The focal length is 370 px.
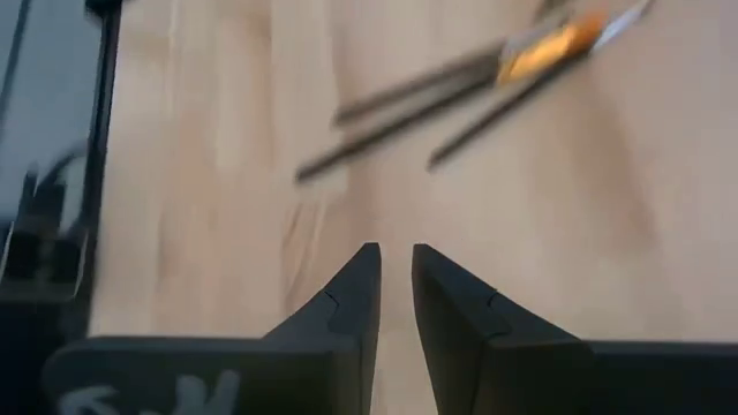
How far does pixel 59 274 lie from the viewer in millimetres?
237

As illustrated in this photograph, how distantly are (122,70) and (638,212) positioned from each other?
1.237ft

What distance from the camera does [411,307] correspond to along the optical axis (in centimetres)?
18.9

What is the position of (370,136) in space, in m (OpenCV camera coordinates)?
(0.003, -0.044, 0.222)

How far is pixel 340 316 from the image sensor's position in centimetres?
6.5

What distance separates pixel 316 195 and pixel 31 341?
9.05 inches

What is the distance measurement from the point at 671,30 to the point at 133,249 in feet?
1.122

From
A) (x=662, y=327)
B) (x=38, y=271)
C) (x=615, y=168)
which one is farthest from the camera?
(x=38, y=271)

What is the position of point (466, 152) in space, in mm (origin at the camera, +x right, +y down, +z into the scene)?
(54, -31, 201)

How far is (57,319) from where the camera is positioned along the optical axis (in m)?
0.257

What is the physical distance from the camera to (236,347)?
0.117 ft

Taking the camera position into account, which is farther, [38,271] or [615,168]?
[38,271]

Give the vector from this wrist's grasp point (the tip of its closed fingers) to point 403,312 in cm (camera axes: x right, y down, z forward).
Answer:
(0.8, 3.3, 8.0)

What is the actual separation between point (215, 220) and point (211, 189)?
0.023 meters

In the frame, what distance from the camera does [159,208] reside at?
25.8 cm

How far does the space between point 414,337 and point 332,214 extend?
0.263 feet

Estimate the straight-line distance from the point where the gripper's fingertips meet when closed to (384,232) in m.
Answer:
0.095

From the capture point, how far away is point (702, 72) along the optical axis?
0.578ft

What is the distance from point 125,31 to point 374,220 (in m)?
0.295

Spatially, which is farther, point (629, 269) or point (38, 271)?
point (38, 271)

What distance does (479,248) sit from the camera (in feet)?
0.611

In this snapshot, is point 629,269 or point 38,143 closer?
point 629,269

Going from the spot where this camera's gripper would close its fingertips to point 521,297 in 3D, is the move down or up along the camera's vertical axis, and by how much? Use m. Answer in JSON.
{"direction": "down", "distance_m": 0.023}

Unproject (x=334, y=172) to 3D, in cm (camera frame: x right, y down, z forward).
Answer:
(-1.8, -2.3, 22.3)

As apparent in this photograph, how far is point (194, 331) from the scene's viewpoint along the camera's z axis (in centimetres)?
22.4

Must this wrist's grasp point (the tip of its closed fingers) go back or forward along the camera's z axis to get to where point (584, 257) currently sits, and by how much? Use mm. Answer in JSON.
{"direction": "forward", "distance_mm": 62}

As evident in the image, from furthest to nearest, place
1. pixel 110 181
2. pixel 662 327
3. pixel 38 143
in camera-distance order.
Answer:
pixel 38 143, pixel 110 181, pixel 662 327
